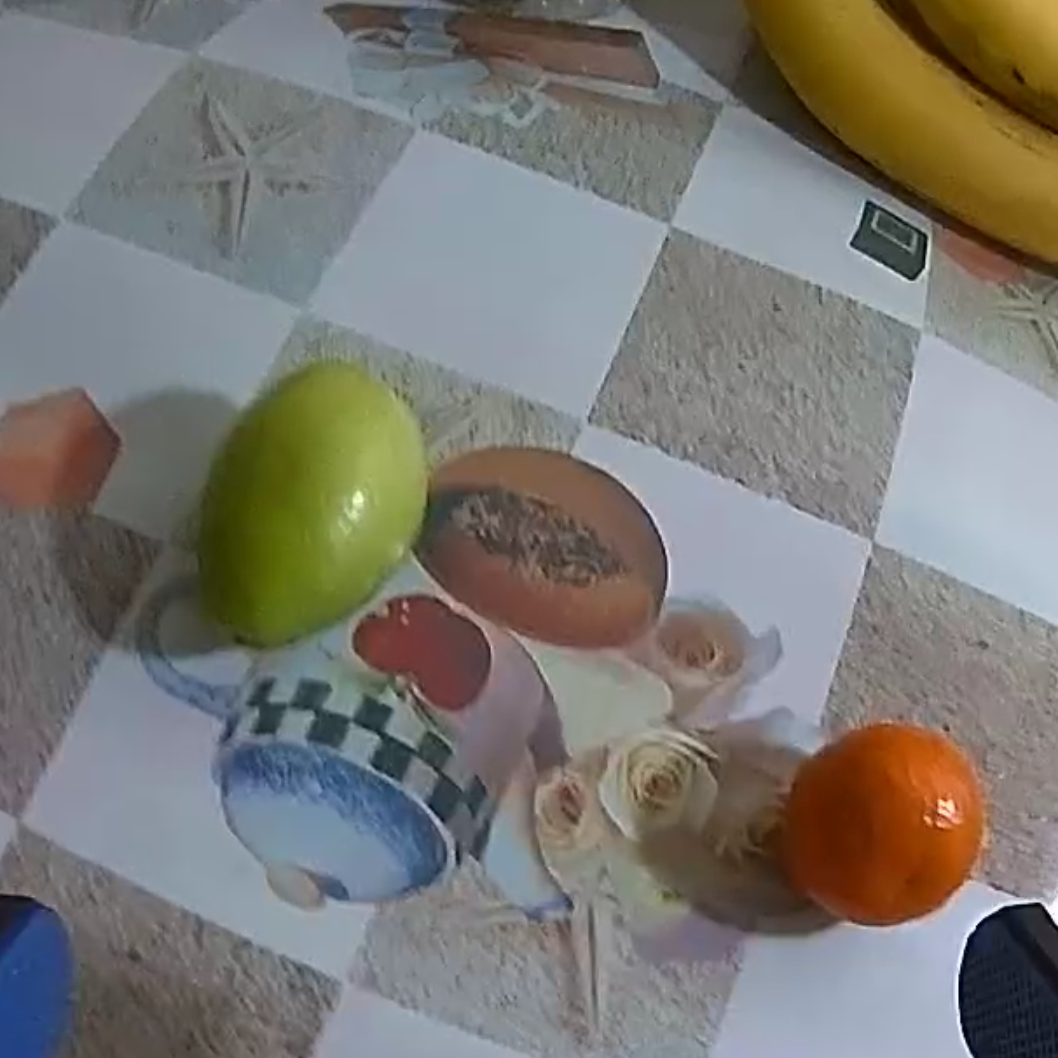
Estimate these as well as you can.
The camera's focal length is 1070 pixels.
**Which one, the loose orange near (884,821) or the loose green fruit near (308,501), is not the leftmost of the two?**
The loose orange.

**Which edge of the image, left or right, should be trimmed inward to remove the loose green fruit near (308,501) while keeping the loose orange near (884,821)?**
Left.

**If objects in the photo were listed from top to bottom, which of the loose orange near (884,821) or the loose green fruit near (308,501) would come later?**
The loose orange.

